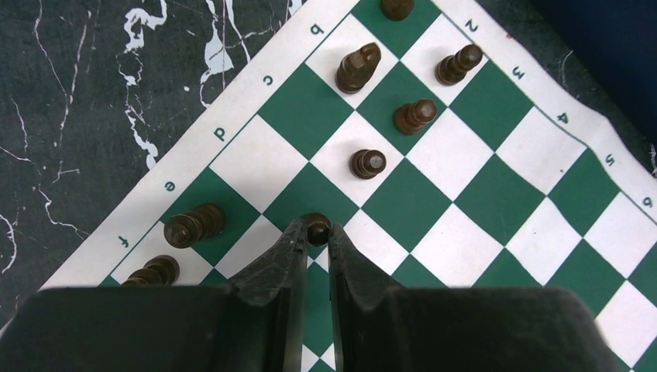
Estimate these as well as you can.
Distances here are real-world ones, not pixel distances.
The point at 476,336 and the point at 293,158 are 5.9 inches apart.
The direct distance between the point at 473,162 and the point at 634,257 works out to 4.5 inches.
The distance of the point at 614,63 from the point at 638,219 is about 3.6 inches.
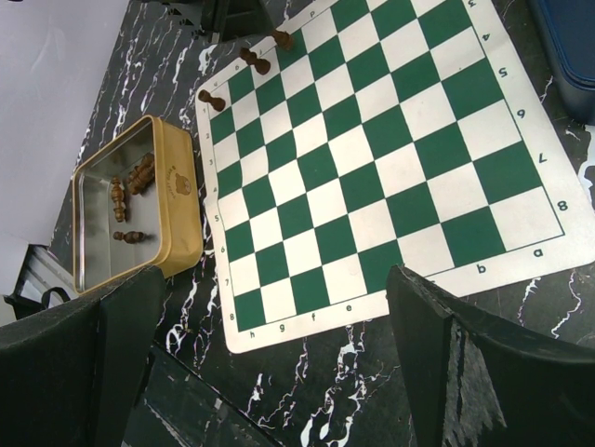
The point at 25,314 and the point at 331,208 are 14.0 inches apart.
The direct distance between the point at 180,299 and the point at 81,343 works out to 15.6 inches.
The distance of the point at 299,224 from the point at 168,249 is about 5.7 inches.
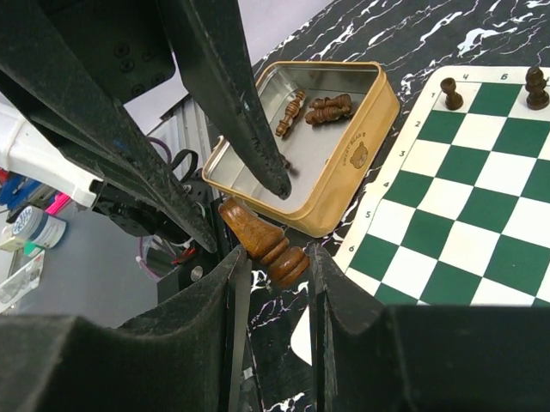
The point at 42,57 and the point at 529,166 are 13.0 inches apart.
The direct distance between the point at 510,157 and the point at 53,93 works out to 12.9 inches.
The distance of the point at 497,25 from the point at 288,155 is about 10.6 inches.
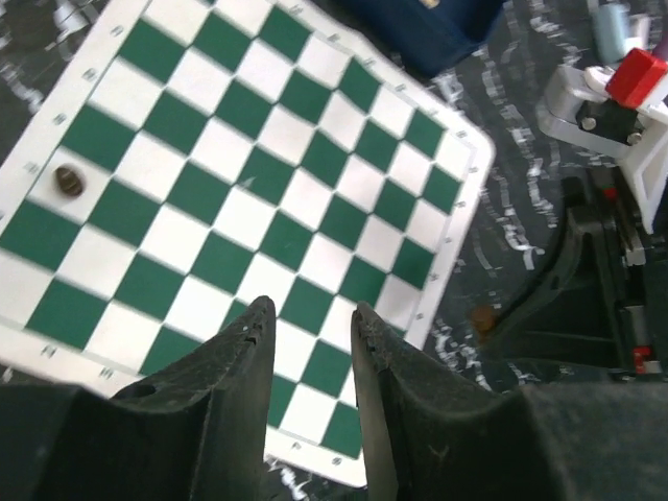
The point at 70,100 and the point at 332,386 are 10.8 inches apart.
The direct distance between the point at 331,286 and the point at 474,239 works out to 6.0 inches.
The distance of the point at 332,293 from the point at 88,338 is about 6.9 inches.
